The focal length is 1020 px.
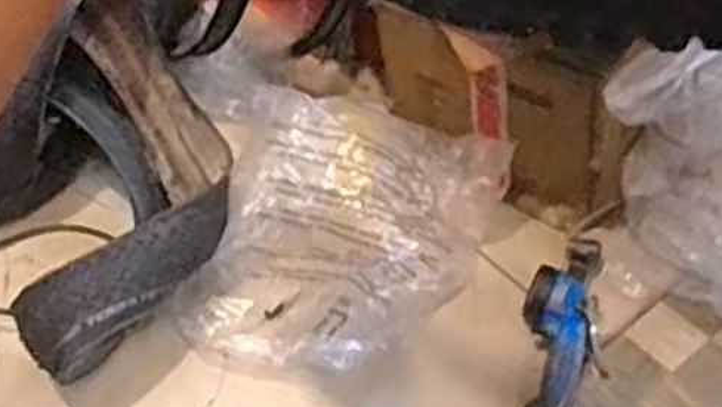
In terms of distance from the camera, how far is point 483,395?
42.60 inches

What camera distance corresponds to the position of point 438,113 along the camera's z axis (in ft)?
4.020

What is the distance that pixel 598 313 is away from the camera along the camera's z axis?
1.137m

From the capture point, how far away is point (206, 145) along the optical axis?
1328mm

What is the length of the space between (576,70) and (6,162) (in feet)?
2.149

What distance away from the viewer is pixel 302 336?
107.3cm

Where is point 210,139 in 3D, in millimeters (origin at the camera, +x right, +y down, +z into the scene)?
(-197, -83, 1327)

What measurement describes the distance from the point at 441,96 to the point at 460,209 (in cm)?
13.7

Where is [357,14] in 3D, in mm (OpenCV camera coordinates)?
(-6, -264, 1423)

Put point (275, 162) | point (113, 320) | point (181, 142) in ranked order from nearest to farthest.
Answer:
point (113, 320) → point (275, 162) → point (181, 142)

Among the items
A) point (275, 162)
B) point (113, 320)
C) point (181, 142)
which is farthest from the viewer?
point (181, 142)

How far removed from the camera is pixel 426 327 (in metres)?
1.130

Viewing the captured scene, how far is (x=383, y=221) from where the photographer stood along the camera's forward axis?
1.086 metres

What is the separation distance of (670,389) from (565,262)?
18.9cm

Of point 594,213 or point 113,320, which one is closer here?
point 113,320

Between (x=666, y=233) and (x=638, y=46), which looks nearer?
(x=638, y=46)

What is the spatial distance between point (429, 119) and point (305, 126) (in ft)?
0.644

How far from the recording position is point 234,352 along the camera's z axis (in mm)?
1082

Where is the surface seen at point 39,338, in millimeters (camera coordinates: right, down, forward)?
(-319, 133, 996)

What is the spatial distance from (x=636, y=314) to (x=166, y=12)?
713 mm

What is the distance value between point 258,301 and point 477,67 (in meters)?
0.356

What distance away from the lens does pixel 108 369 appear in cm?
111.4

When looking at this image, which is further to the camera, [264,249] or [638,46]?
[264,249]
